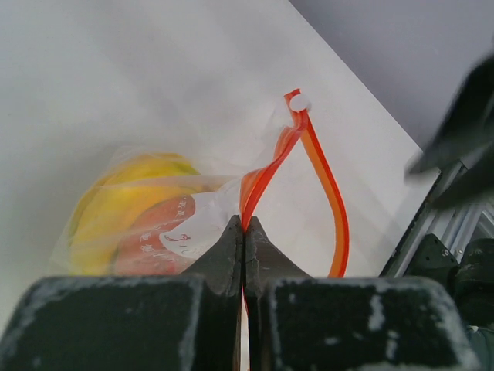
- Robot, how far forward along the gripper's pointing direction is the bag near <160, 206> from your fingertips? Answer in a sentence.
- Measured along the approach axis, the fingertips are short of the bag near <160, 206> by 8.8 cm.
